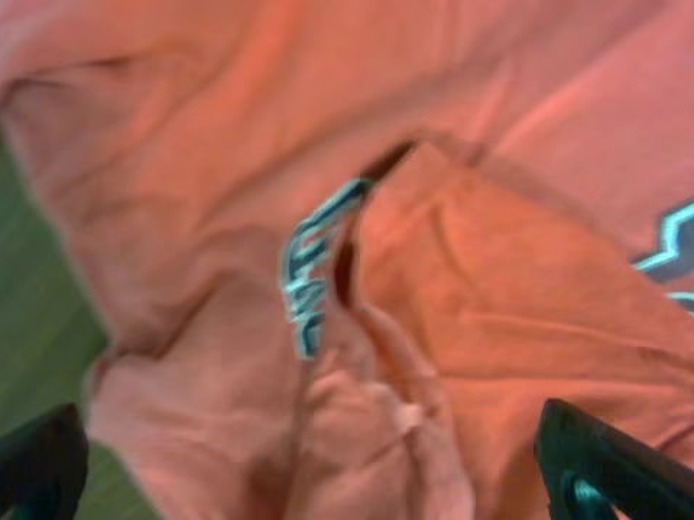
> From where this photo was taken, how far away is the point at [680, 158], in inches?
6.0
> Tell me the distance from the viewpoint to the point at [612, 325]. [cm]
16.5
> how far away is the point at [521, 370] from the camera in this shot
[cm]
17.6
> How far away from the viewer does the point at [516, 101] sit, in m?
0.163
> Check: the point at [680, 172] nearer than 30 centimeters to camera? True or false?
true
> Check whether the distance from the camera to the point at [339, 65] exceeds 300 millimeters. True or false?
false
